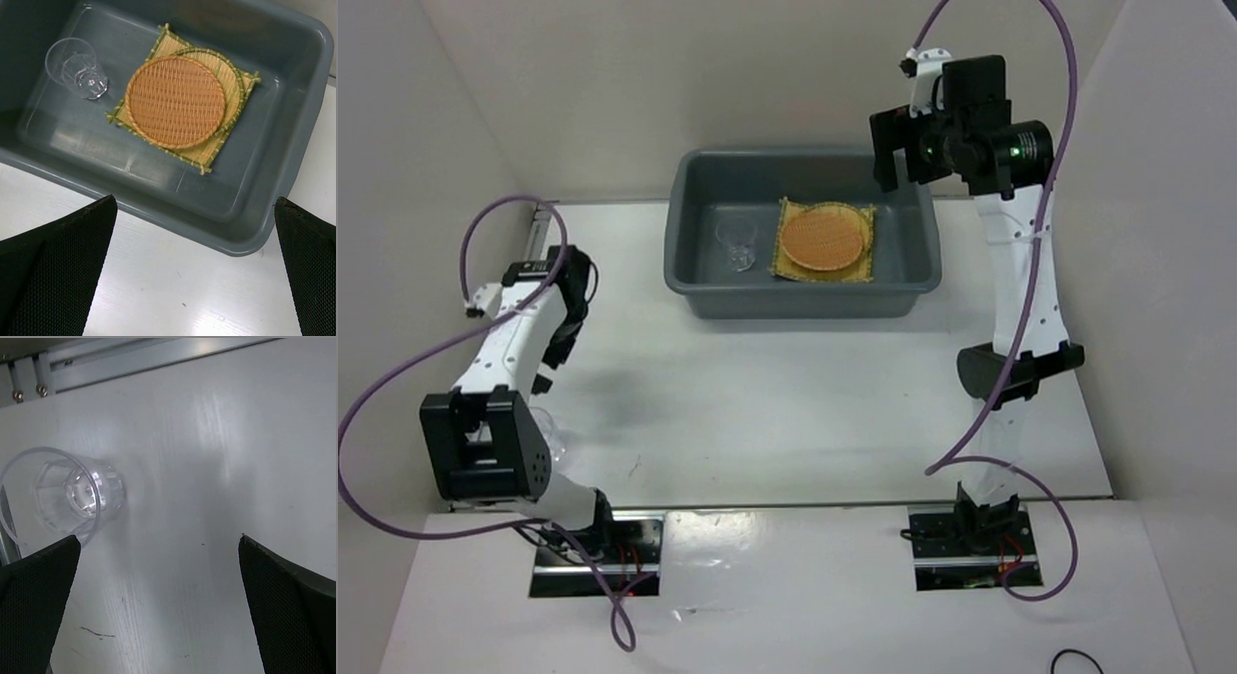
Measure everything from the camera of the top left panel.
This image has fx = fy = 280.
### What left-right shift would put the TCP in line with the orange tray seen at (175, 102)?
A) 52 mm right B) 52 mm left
B

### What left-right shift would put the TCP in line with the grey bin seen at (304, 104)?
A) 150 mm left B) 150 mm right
B

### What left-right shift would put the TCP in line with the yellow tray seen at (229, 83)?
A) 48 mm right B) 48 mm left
A

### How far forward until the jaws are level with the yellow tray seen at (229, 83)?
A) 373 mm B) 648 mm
A

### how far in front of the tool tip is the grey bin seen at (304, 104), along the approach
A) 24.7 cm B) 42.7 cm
A

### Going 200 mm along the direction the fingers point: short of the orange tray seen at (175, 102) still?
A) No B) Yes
B

